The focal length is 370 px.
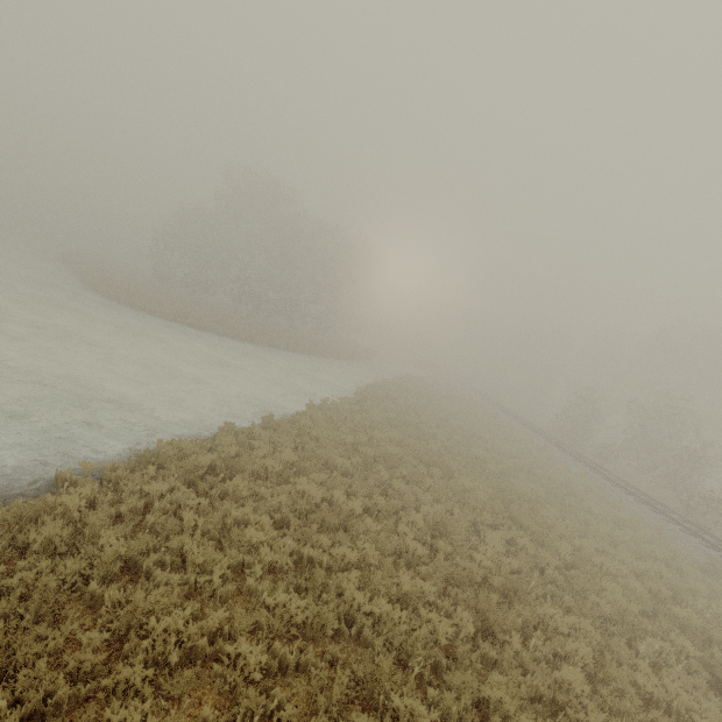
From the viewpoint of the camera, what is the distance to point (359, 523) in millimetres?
9083

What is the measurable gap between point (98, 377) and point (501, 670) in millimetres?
15240

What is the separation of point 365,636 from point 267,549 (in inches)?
87.1

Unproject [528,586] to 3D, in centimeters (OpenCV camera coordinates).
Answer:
(406, 548, 907)

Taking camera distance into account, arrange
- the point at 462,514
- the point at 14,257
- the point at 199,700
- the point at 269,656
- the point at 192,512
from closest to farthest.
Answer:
the point at 199,700, the point at 269,656, the point at 192,512, the point at 462,514, the point at 14,257

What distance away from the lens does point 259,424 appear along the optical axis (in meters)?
13.1

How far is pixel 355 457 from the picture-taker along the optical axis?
13.3m

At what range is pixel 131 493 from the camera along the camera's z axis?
7505 millimetres

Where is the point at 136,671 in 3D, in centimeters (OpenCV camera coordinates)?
(-252, 348, 413)

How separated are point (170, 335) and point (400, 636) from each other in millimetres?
23526

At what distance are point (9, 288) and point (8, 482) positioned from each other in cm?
2193

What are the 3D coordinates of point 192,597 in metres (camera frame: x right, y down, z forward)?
(-2.68, 3.77, 5.87)

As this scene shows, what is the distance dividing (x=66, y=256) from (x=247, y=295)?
71.6ft

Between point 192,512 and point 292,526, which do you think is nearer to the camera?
point 192,512

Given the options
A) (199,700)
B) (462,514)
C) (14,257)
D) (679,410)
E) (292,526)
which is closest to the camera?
(199,700)

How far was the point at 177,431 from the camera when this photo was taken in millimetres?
11553

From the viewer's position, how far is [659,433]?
32.1 m

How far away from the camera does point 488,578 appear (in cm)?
903

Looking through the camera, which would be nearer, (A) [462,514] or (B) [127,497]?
(B) [127,497]

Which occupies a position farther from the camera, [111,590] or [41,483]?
[41,483]

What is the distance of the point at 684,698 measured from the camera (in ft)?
22.5
